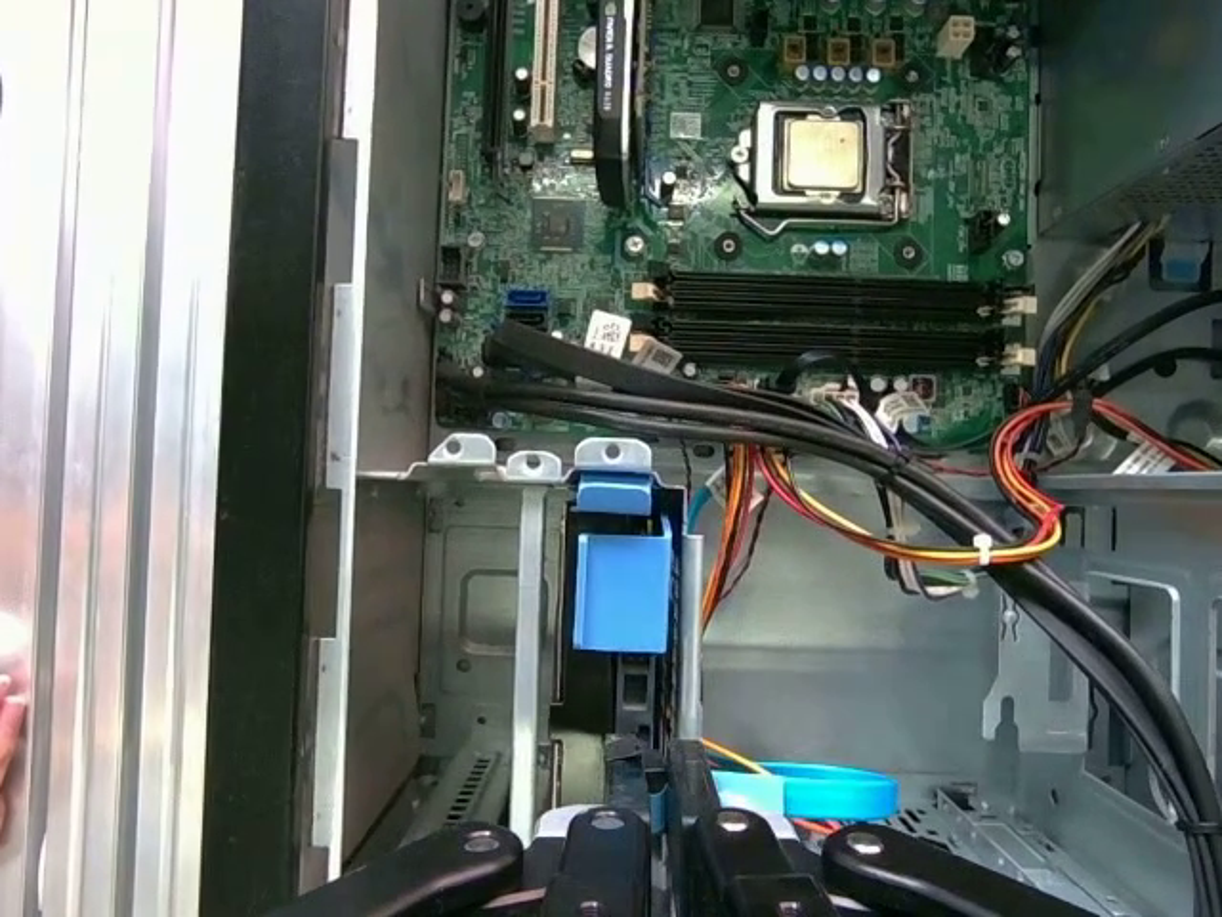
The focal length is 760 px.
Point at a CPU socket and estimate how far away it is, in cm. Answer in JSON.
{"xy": [816, 161], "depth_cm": 30.9}
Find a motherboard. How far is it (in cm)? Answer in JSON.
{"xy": [701, 190], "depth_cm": 31.4}
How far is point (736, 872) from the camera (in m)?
0.09
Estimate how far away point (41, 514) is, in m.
0.33
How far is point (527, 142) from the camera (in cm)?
31.5
